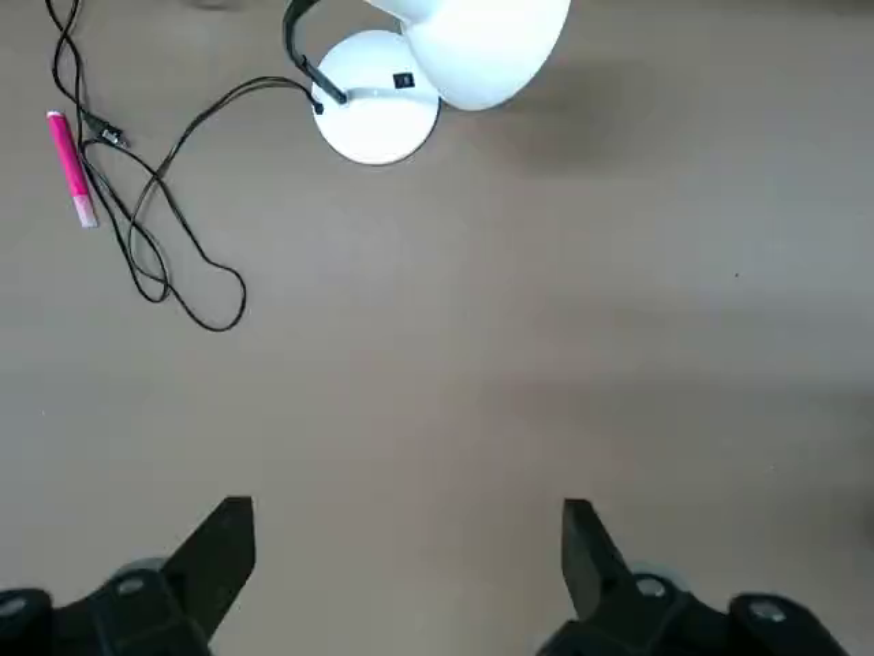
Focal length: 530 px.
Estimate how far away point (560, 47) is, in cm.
56.0
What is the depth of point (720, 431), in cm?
59.5
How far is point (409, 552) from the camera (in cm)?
64.0
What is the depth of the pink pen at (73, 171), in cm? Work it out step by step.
Actual size ≈ 13.4 cm
Endpoints: (54, 110), (91, 228)
Size in the image = √((91 − 54)² + (228 − 110)²) = 124 px
Depth = focal length × actual size / size in the image = 530 × 13.4 / 124 = 57.3 cm
